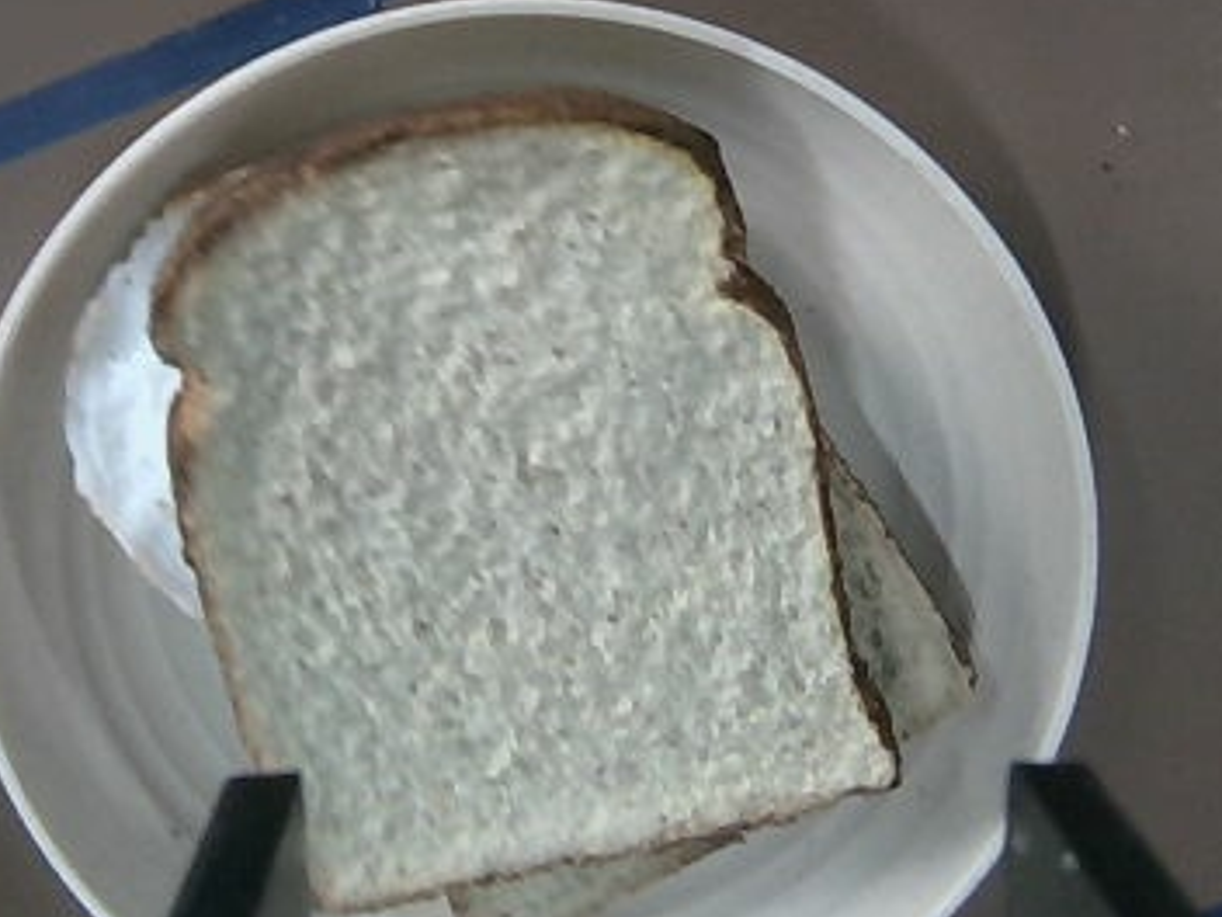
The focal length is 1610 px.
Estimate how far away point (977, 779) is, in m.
0.294
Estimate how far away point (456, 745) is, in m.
0.258
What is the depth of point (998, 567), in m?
0.291
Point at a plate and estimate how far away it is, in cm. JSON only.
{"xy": [935, 369], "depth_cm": 28.7}
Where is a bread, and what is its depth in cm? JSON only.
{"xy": [498, 467], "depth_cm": 25.3}
